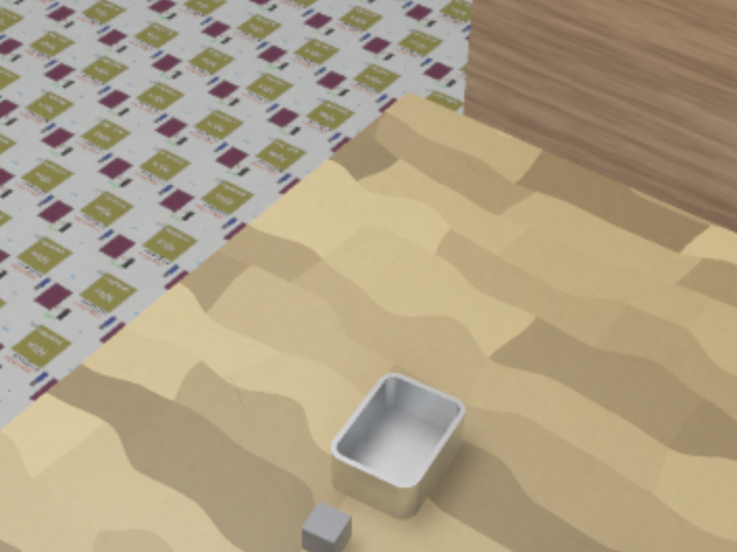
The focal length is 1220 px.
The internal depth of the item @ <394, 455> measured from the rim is 0.029 m.
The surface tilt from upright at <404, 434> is 90 degrees.
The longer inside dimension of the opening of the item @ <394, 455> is 0.071 m.
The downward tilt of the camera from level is 44 degrees.
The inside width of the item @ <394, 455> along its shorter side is 0.052 m.
